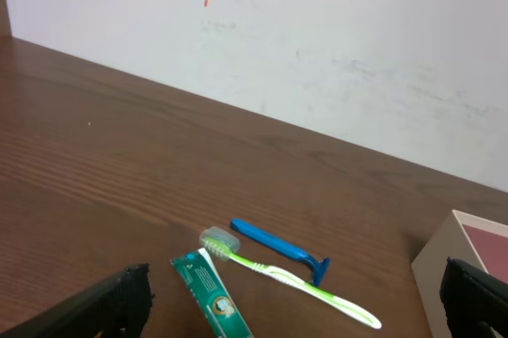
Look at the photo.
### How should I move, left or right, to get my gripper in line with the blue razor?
That's left.

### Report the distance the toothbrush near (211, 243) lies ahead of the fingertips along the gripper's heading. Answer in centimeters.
Estimated 16.3 cm.

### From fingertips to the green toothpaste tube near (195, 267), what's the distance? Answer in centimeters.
Estimated at 20.0 cm.

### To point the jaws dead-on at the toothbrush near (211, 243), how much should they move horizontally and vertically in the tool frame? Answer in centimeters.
It's 7.6 cm left and 12.3 cm down.

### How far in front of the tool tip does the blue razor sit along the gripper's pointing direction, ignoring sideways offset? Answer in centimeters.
19.5 cm.

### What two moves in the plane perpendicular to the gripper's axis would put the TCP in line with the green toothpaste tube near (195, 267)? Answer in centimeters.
Move 8.3 cm left and 12.4 cm down.

